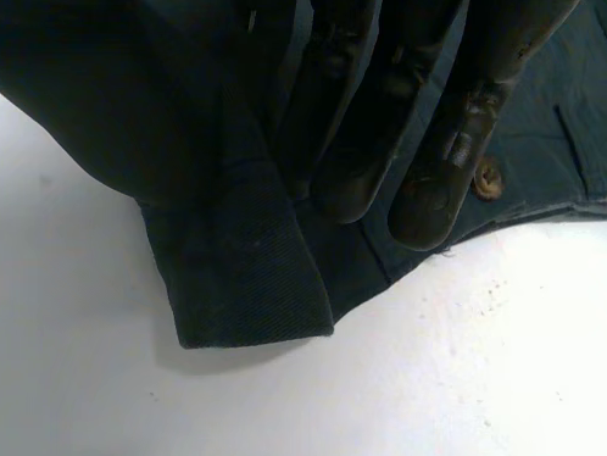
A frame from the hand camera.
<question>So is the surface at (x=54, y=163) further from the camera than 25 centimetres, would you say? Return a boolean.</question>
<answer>False</answer>
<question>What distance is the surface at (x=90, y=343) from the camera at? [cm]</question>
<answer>12.1 centimetres</answer>
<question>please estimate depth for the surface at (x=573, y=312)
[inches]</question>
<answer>9.1 inches</answer>
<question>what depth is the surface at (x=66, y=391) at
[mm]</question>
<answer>116 millimetres</answer>
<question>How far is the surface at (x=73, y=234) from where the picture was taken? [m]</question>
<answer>0.128 metres</answer>
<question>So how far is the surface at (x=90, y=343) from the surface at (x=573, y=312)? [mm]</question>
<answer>214 millimetres</answer>
